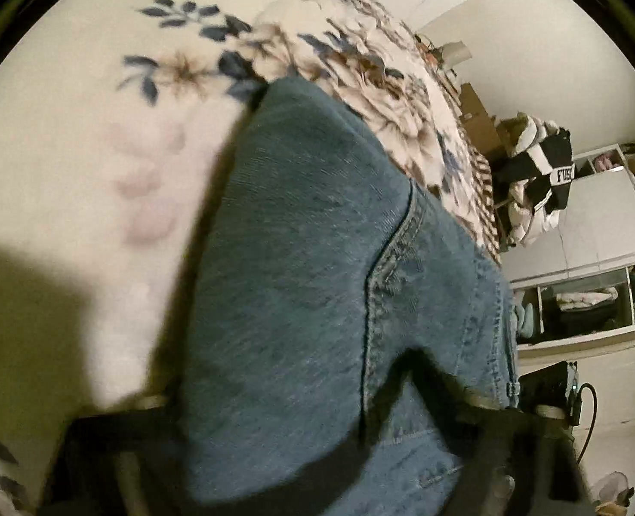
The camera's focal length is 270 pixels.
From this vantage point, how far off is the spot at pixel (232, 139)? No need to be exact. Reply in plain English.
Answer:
Approximately 11 cm.
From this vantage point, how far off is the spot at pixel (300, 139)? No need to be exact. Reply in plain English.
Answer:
Approximately 10 cm.
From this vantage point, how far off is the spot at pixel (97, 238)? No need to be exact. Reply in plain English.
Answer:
Approximately 6 cm.
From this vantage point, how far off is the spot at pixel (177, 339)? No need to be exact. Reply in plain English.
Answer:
Approximately 8 cm.
